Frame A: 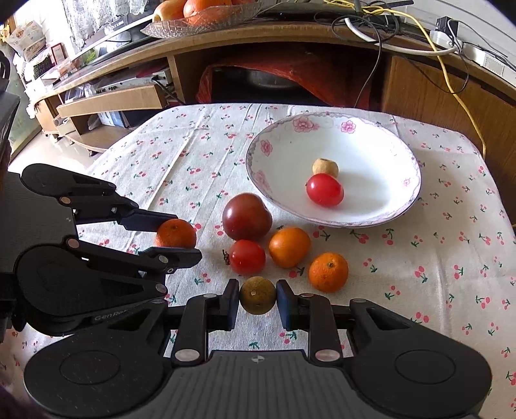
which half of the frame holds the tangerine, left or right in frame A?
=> Left.
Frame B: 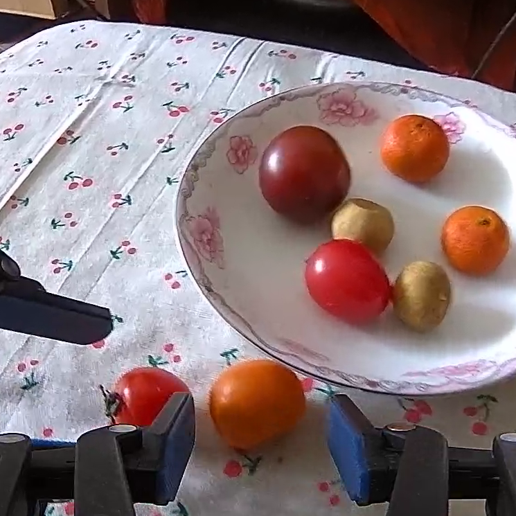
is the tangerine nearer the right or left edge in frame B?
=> Right.
